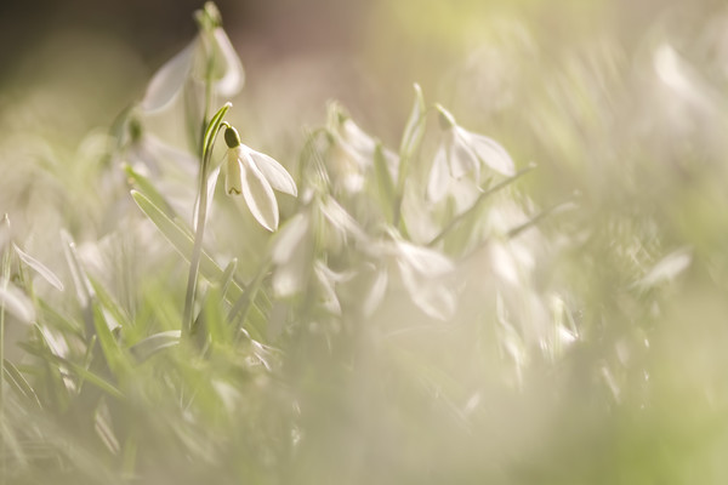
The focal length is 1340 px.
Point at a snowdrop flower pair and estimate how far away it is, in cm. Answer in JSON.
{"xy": [255, 180], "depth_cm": 33.6}
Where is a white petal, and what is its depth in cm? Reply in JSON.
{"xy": [259, 195], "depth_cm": 33.6}
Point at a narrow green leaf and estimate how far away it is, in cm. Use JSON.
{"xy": [183, 243], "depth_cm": 35.0}
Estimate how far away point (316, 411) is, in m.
0.300
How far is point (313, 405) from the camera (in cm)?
30.0
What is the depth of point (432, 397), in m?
0.310
